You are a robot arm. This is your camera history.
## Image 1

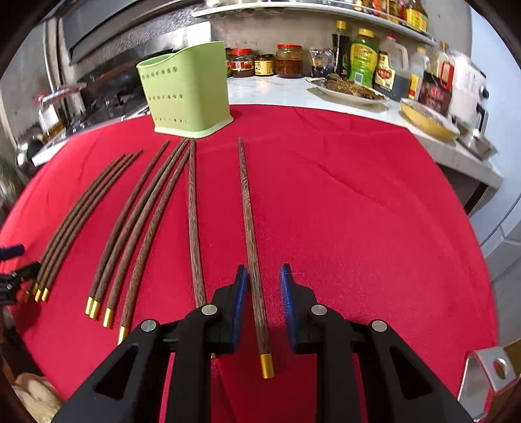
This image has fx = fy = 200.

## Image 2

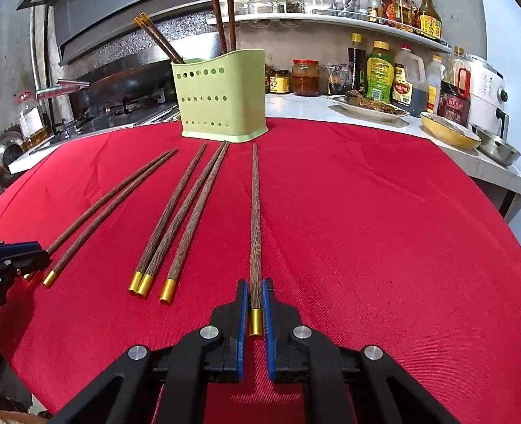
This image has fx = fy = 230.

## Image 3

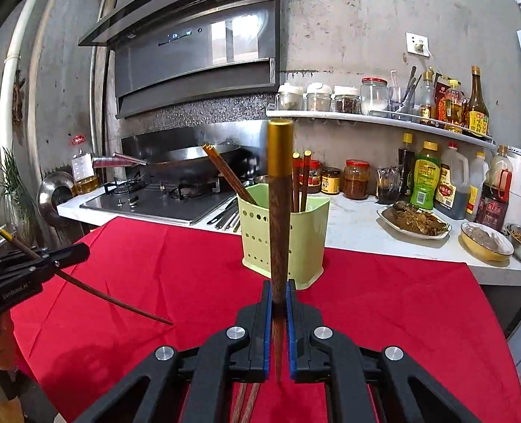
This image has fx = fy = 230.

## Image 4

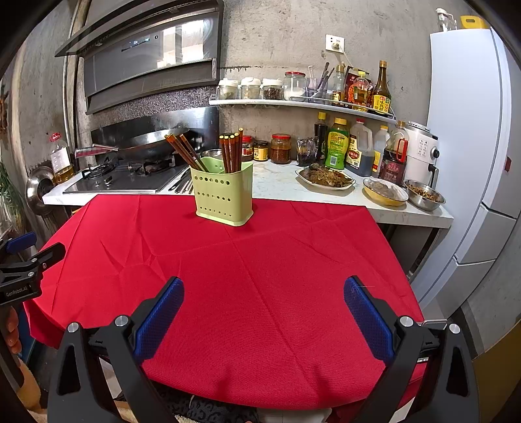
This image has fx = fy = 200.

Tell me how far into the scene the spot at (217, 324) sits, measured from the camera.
26.8 centimetres.
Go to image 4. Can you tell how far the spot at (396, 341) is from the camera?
5.6 centimetres.
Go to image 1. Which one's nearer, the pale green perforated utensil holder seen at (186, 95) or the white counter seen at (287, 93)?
The pale green perforated utensil holder.
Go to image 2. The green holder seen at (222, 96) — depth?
29.5 centimetres.
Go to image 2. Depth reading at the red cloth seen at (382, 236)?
16.5 centimetres.
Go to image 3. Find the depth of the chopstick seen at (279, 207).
7.1 centimetres.
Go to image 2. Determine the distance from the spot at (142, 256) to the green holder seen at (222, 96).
24.4 centimetres.
